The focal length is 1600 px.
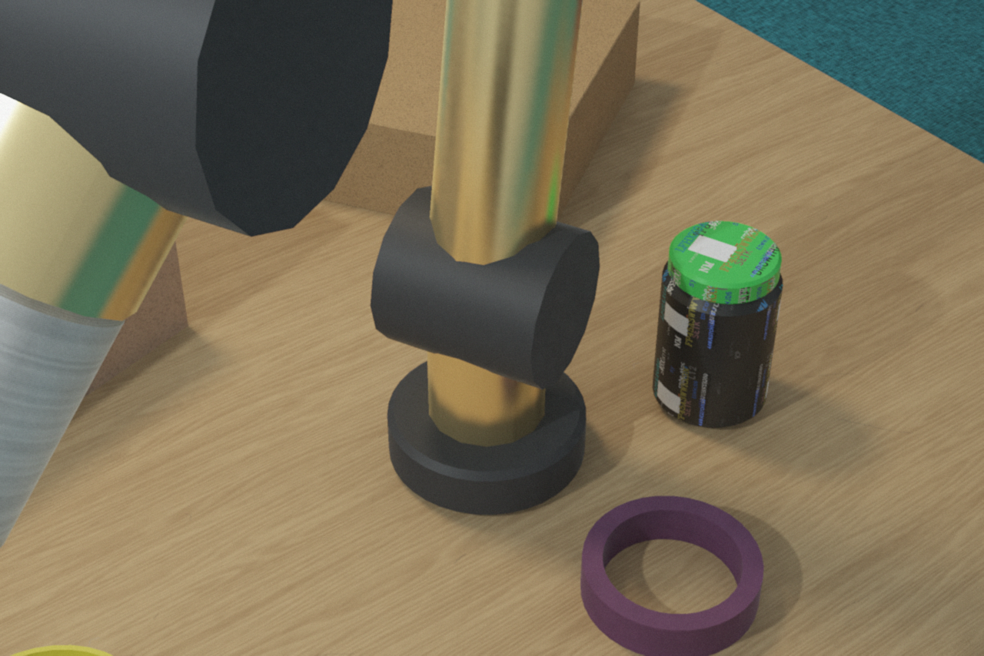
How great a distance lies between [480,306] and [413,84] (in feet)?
1.164

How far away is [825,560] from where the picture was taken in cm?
90.3

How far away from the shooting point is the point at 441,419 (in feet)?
3.039

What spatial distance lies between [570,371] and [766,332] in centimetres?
14.1

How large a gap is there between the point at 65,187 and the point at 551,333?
50.1 centimetres

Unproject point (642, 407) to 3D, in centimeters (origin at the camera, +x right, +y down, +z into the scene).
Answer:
(9.4, 5.0, 100.2)

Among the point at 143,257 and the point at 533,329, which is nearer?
the point at 143,257

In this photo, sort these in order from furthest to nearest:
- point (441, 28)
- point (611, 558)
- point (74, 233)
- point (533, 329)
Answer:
point (441, 28) → point (611, 558) → point (533, 329) → point (74, 233)

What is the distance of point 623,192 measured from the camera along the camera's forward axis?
1185mm

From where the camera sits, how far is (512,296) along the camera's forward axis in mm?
841

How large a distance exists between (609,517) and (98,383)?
13.49 inches

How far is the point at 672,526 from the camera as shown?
35.75 inches

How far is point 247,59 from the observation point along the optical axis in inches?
14.52

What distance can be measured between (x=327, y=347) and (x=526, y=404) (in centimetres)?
18.5

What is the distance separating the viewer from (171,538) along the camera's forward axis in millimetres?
914

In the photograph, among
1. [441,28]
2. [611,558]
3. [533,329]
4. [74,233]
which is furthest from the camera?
[441,28]

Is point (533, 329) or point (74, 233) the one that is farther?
point (533, 329)

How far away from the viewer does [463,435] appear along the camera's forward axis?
922mm

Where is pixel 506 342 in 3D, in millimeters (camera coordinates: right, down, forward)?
(8, 8, 848)

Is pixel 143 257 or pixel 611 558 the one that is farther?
pixel 611 558

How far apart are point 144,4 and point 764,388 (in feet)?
2.229

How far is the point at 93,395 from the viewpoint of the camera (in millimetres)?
1009

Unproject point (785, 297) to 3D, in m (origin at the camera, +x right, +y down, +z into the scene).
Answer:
(0.199, -0.021, 1.088)
